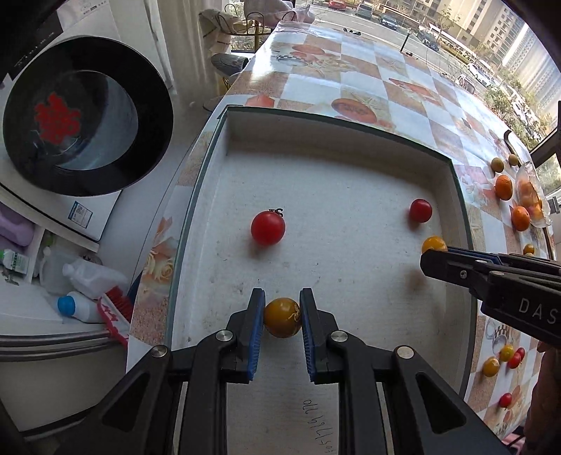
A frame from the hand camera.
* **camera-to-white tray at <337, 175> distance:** 7 inches.
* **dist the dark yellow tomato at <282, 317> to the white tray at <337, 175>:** 5 inches.
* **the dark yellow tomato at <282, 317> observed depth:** 4 inches.
